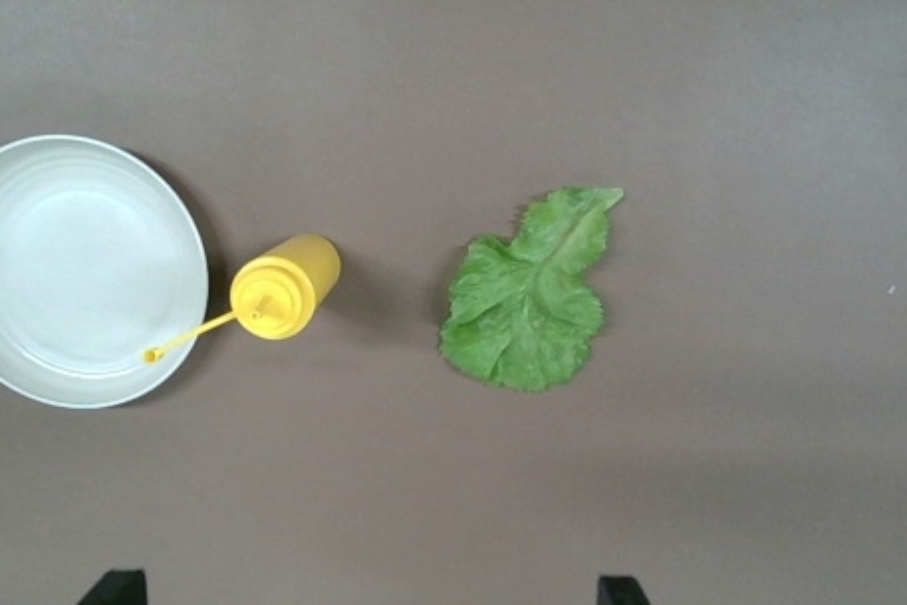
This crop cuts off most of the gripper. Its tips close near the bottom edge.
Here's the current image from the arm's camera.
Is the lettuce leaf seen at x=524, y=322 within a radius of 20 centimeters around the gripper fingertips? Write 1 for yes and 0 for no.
0

